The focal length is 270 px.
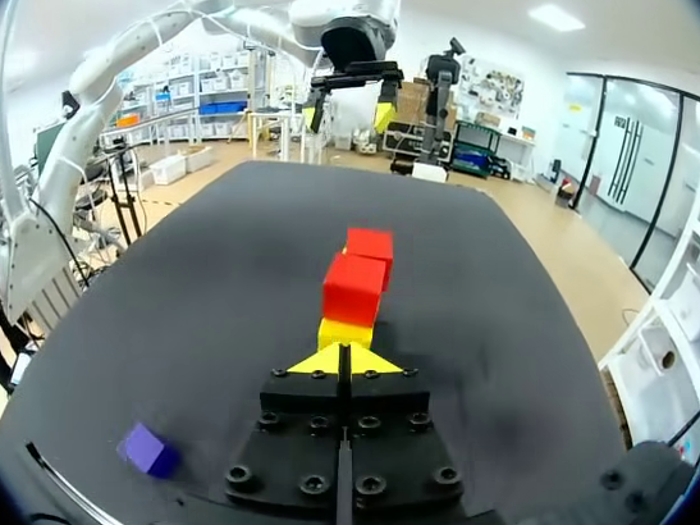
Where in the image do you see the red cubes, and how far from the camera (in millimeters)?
(358, 275), 148 millimeters

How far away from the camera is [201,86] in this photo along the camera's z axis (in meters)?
3.33

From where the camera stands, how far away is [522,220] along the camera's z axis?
2445 mm

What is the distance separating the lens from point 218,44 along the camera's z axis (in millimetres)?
2942

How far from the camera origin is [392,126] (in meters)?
3.39

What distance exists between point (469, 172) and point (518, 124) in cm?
149.6

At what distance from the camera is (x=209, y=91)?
3.38 metres

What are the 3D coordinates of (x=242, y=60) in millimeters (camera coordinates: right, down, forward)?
(-1710, -3111, 3104)

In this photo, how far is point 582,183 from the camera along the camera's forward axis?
2.96 meters

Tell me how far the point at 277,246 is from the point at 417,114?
12.035ft

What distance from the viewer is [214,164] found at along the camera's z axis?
2.87 m

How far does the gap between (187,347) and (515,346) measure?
0.34 m

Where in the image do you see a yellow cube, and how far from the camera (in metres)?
(346,331), 0.156 metres

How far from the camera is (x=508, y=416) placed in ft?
0.61

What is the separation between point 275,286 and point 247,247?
9.2 centimetres

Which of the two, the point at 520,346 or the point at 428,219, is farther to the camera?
the point at 428,219

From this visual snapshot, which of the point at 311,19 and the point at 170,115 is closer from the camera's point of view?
the point at 311,19

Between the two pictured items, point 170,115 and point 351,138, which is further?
point 351,138

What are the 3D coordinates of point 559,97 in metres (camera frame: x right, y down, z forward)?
(3.701, -2.831, 2.993)

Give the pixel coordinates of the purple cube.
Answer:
(149,451)
